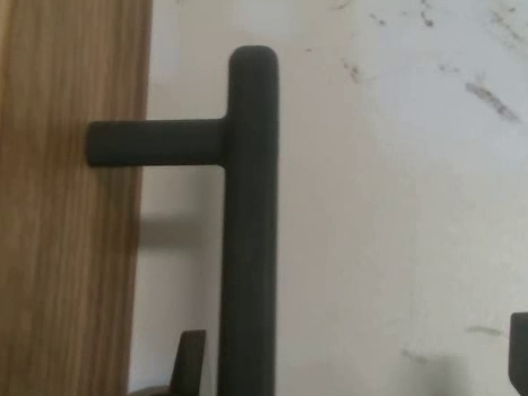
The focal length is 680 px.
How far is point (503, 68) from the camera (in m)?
0.26
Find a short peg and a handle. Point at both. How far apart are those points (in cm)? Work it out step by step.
Short peg: pixel (156, 141), depth ≈ 19.4 cm
Handle: pixel (250, 240), depth ≈ 17.7 cm
Gap across the image ≈ 3.8 cm
Depth gap = 19.4 - 17.7 = 1.7 cm
Distance = √(gap across the image² + depth gap²) = √(3.8² + 1.7²) = 4.2 cm
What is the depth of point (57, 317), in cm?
17.3
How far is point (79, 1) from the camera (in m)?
0.20
